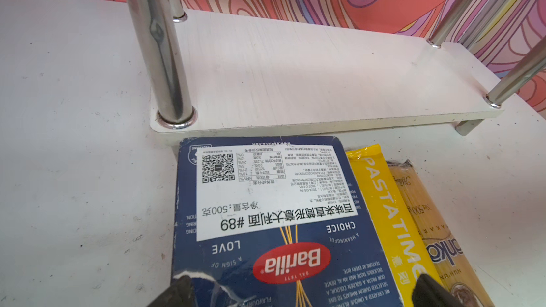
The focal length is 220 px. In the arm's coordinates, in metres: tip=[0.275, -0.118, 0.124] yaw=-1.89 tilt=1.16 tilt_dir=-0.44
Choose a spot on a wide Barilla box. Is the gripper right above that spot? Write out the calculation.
Wide Barilla box: at (274, 230)
Where the gripper would land: (281, 305)
Gap right in the picture ≈ -0.008 m
Gap up in the picture ≈ 0.040 m
Picture right, in the arm's axes = (cos(yaw), sin(yaw)) = (cos(-1.89), sin(-1.89)) = (-0.314, -0.949)
Picture up, in the arm's axes = (-sin(yaw), cos(yaw)) = (0.949, -0.314)
Move = gap right × picture right + gap up × picture up = -0.008 × (-0.314, -0.949) + 0.040 × (0.949, -0.314) = (0.040, -0.005) m
Target = tip + move = (0.275, -0.118) + (0.040, -0.005) = (0.315, -0.123) m
Length of the move = √(0.040² + (-0.005)²) = 0.040 m
Lined up (within 0.02 m)? 0.040 ≥ 0.02, so no
